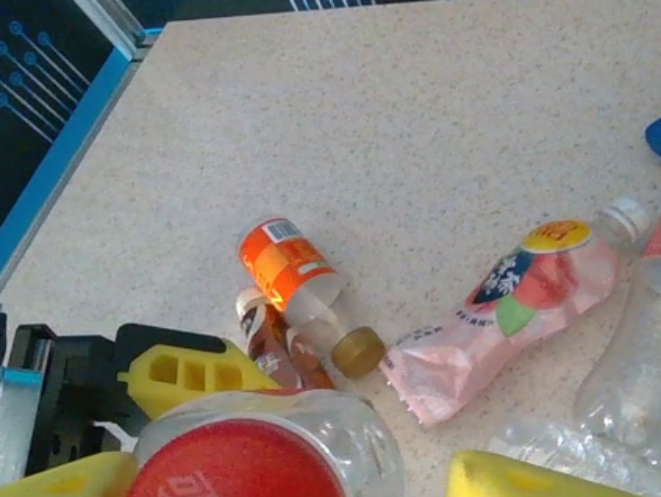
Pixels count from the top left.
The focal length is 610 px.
Measure the straight-line distance from the surface at (x=91, y=186) to the surface at (x=266, y=197). [millimetres]
=> I get 278 mm.
Measure the straight-line distance from the surface at (x=580, y=418) to the surface at (x=160, y=489). [millimetres]
=> I get 351 mm.
Measure the straight-line distance from the surface at (x=32, y=405) to the surface at (x=35, y=352). [millimetres]
=> I get 77 mm.
Tell me how far into the scene the surface at (x=35, y=352) sits, measured from the camera. [millimetres]
=> It's 205 mm away.
Give me the range from the camera to the surface at (x=266, y=197). [millimetres]
=> The depth is 632 mm.
Does the gap between the lens and the surface at (x=160, y=489) exceed 100 mm?
=> No
From where the camera sits, does the surface at (x=471, y=389) lie nearer than the surface at (x=32, y=405)?
=> No
Do you think the surface at (x=580, y=418) or the surface at (x=91, y=186) is closer to the camera?
=> The surface at (x=580, y=418) is nearer the lens.
